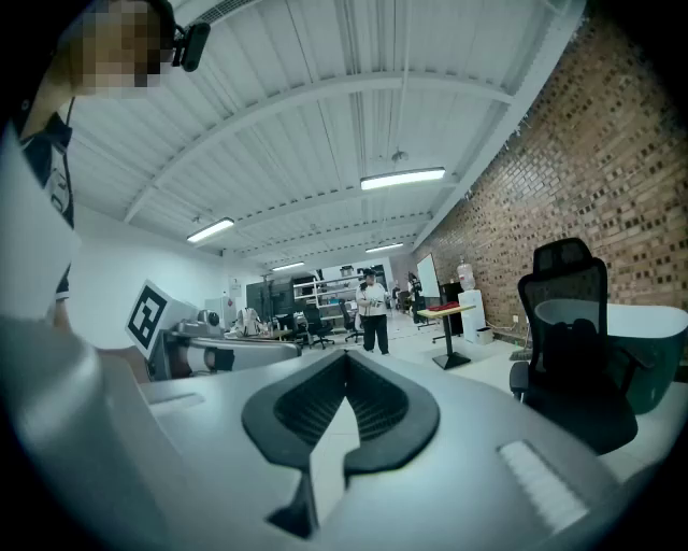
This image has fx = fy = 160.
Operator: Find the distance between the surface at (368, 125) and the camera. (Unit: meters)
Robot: About 1.414 m.
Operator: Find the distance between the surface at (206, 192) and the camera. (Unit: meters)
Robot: About 1.766 m.
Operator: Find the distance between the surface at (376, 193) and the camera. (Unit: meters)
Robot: About 2.437 m.
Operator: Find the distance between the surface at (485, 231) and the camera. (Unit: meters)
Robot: About 1.956 m.
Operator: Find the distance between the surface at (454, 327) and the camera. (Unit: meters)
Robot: About 2.725 m.
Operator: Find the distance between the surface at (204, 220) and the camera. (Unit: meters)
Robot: About 2.317 m.
